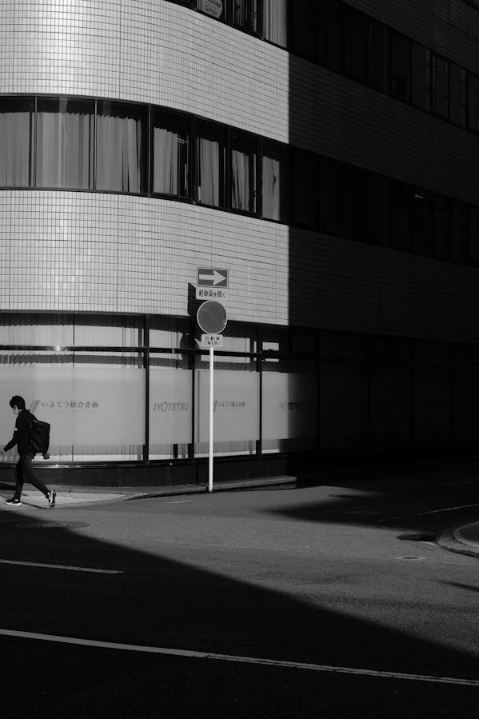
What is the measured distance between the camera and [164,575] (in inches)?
451

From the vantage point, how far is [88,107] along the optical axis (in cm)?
2325

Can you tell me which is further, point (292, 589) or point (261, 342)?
point (261, 342)

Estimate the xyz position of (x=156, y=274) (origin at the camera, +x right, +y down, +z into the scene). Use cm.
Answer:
(-158, -161, 2371)

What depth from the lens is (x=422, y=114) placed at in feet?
109

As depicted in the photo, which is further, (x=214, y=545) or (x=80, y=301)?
(x=80, y=301)

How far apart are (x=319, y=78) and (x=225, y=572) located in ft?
62.6

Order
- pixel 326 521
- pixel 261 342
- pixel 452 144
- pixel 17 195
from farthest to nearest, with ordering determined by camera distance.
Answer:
pixel 452 144 → pixel 261 342 → pixel 17 195 → pixel 326 521

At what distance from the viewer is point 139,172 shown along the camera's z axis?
23.7 metres

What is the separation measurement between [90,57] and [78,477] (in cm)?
777

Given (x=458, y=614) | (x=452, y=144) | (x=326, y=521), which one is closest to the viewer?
(x=458, y=614)

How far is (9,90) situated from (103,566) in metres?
13.2

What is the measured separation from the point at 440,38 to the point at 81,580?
26.5m

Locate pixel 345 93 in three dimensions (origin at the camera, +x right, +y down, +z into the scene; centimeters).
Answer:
(254, -636, 2979)

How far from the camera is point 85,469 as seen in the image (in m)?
22.8

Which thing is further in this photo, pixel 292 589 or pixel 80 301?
pixel 80 301

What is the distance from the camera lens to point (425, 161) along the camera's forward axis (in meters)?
33.3

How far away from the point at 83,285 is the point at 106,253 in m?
0.76

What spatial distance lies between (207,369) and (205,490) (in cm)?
285

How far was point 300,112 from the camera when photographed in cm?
2806

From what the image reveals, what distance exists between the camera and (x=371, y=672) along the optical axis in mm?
7329

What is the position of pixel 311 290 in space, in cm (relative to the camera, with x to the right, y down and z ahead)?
(163, -156, 2838)

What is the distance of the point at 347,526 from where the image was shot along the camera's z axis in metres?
16.6
